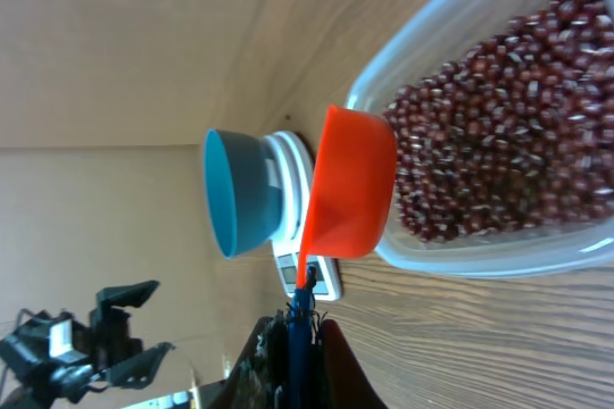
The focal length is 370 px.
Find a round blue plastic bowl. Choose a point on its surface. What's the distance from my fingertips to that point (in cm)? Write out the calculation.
Where the fingertips would meet: at (308, 338), depth ≈ 9.5 cm
Round blue plastic bowl: at (242, 189), depth ≈ 40.6 cm
Forward = object depth − fingertip depth = 40.6 − 9.5 = 31.1 cm
Right of the fingertips ≈ -7.3 cm
Down from the fingertips ≈ -5.0 cm
Straight-line distance = √(forward² + right² + down²) = √(31.1² + (-7.3)² + (-5.0)²) = 32.3 cm
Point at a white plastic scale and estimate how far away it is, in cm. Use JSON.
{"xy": [291, 166], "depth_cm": 42.9}
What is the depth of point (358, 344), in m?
0.399
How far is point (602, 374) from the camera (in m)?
0.182
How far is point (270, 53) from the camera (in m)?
0.539
